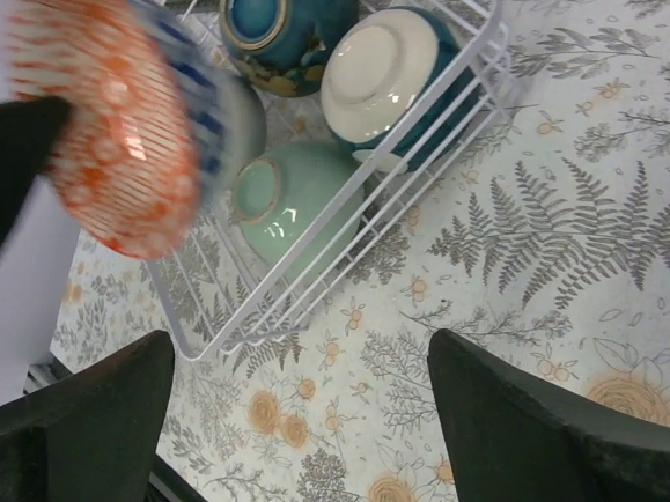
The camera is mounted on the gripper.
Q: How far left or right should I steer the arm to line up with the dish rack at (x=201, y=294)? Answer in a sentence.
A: With respect to the gripper tips, the lateral displacement of the dish rack is 11.1 cm to the left.
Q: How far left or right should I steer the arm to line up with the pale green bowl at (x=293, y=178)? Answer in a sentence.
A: With respect to the gripper tips, the lateral displacement of the pale green bowl is 0.7 cm to the left.
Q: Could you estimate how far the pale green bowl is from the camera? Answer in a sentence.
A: Relative to the camera, the pale green bowl sits at a depth of 37.4 cm.
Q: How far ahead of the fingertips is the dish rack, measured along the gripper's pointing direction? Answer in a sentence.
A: For the fingertips to be even with the dish rack, the arm must advance 25.7 cm.
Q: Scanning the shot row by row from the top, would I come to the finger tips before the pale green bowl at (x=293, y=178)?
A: No.
